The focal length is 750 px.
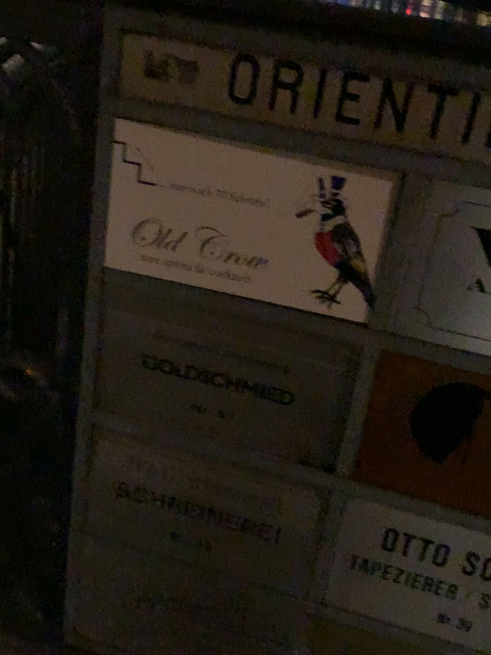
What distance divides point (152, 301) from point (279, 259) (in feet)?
0.56

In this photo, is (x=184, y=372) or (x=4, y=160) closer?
(x=184, y=372)

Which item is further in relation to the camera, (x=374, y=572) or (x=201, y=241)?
(x=374, y=572)

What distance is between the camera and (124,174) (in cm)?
84

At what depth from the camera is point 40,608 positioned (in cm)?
147

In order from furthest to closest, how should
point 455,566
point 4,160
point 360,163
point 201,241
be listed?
point 4,160, point 455,566, point 201,241, point 360,163

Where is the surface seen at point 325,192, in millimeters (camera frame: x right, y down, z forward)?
(86, -146, 804)

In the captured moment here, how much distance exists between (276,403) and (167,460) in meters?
0.18

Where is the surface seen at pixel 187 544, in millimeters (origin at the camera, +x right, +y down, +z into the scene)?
(-79, 297, 1044)

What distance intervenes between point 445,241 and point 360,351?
6.4 inches

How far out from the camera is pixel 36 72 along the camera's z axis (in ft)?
2.94

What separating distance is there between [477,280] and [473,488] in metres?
0.26

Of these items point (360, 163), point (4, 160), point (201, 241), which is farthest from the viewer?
point (4, 160)

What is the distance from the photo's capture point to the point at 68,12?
32.0 inches

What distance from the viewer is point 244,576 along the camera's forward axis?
104cm

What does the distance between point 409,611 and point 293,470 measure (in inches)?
9.5

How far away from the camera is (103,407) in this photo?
1.00 meters

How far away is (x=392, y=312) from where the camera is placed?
83 centimetres

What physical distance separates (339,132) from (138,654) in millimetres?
840

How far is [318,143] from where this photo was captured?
781 millimetres

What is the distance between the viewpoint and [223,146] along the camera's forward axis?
0.81 meters

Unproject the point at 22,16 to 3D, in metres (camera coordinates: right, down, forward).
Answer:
(-0.25, -0.36, 0.83)
